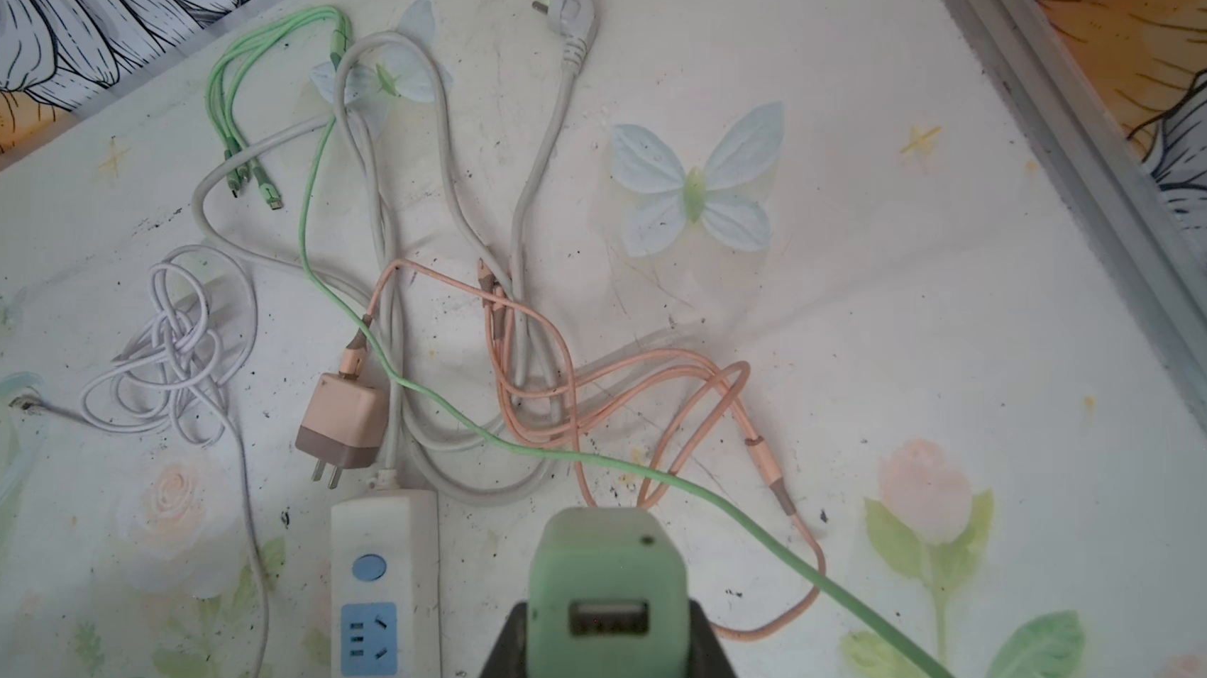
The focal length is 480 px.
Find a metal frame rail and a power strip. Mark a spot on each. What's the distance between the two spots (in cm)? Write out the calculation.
Metal frame rail: pixel (1120, 164), depth ≈ 28.1 cm
Power strip: pixel (386, 532), depth ≈ 26.1 cm
Difference across the image ≈ 46.7 cm
Depth difference = 28.1 - 26.1 = 2.0 cm
Total distance = √(difference across the image² + depth difference²) = √(46.7² + 2.0²) = 46.7 cm
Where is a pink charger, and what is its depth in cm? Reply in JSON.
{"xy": [344, 417], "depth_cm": 28.1}
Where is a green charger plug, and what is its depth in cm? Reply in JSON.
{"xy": [607, 554], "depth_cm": 7.6}
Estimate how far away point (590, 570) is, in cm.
7.6
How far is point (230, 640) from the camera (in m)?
0.305
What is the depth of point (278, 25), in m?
0.373
